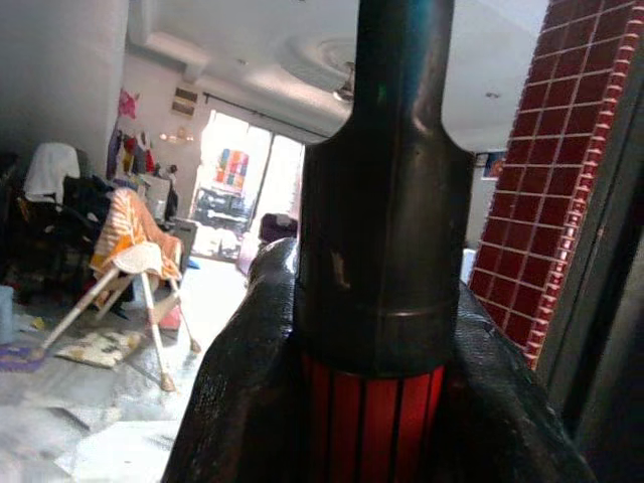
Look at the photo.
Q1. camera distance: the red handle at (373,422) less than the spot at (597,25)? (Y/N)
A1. Y

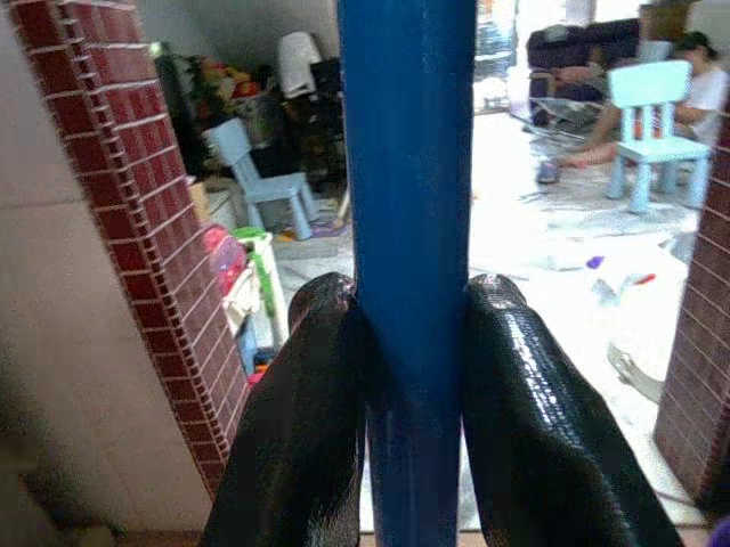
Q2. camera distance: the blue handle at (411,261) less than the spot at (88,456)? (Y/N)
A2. Y

